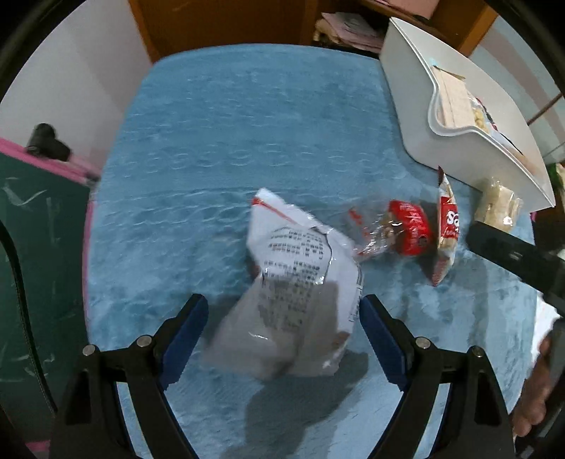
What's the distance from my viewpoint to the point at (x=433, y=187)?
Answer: 16.1 centimetres
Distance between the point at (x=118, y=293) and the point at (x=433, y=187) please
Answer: 27.7 centimetres
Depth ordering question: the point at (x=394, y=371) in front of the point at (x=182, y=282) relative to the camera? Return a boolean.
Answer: True
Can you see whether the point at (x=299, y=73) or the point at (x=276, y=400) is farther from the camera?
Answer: The point at (x=299, y=73)
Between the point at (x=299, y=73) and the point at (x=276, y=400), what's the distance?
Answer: 28.9 centimetres
